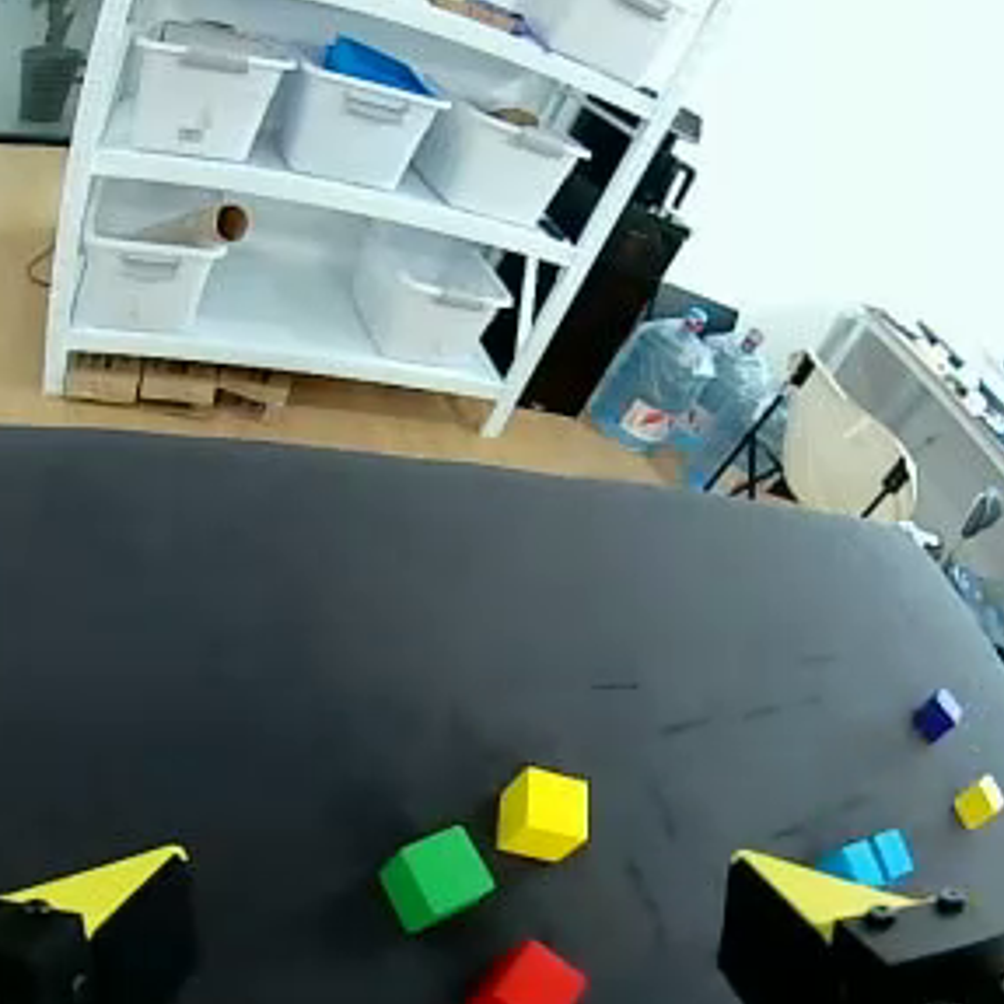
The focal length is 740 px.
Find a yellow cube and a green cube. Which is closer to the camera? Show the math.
Yellow cube: at (543, 806), depth ≈ 30.7 cm
Green cube: at (435, 876), depth ≈ 26.5 cm
Depths: 26.5 < 30.7
Closer: green cube
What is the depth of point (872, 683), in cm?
54.4
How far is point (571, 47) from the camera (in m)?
1.15
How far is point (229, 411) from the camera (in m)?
1.58
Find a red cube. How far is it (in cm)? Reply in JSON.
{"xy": [529, 995], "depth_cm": 24.6}
